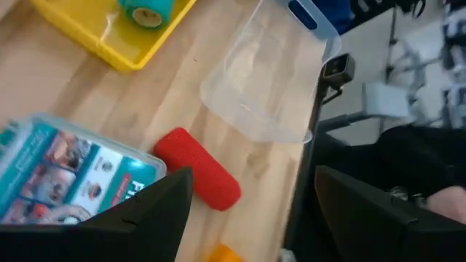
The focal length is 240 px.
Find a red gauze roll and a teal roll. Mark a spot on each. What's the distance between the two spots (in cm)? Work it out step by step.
Red gauze roll: at (178, 149), depth ≈ 23.9 cm
Teal roll: at (149, 12), depth ≈ 24.2 cm
Difference in the image plane ≈ 14.5 cm
Depth difference = 24.2 - 23.9 = 0.3 cm
Straight-line distance = √(difference in the image plane² + depth difference²) = √(14.5² + 0.3²) = 14.5 cm
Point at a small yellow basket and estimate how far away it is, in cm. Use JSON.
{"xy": [92, 20], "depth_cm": 24.1}
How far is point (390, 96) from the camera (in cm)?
38.3
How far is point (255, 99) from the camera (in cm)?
34.4
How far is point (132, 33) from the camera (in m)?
0.260
